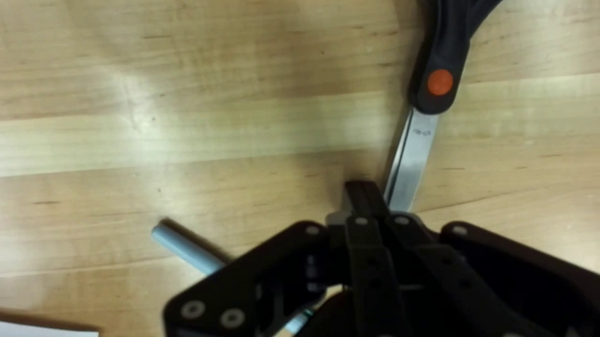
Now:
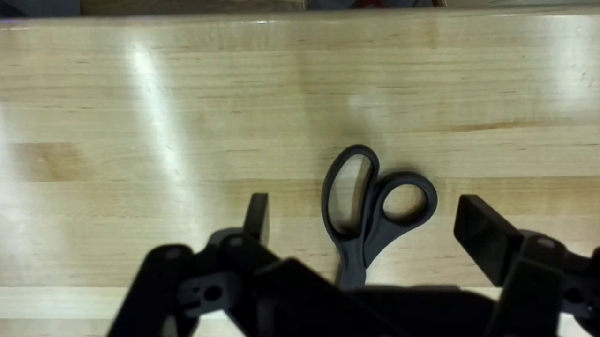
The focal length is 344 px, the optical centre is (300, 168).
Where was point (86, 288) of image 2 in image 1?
[32, 119]
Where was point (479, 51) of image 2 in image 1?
out of view
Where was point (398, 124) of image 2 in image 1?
out of view
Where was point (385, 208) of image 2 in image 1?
out of view
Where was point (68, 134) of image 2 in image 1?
out of view
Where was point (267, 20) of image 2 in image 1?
out of view
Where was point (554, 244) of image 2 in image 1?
on the gripper
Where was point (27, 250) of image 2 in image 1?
out of view
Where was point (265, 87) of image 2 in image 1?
out of view
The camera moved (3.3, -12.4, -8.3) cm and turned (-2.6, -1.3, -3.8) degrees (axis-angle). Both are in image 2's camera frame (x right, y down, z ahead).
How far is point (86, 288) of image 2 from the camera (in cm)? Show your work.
Match in image 1: (32, 119)
Lens distortion: small
Corrected for the turn = (32, 119) rotated by (2.6, 1.3, 3.8) degrees = (46, 87)
Disparity in y = 87 - 288 = -201 px
Pixels from centre = 87 - 168 = -81 px
Depth = (focal length × move down - pixels from centre × move ahead) / disparity = (344 × (-12.4) - (-81) × (-8.3)) / (-201) = (-4265.6 - 672.3) / (-201) = -4937.9 / (-201) = 24.6 cm
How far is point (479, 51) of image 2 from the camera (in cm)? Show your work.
Match in image 1: out of view, so can't triangulate
Depth ≈ 19.7 cm
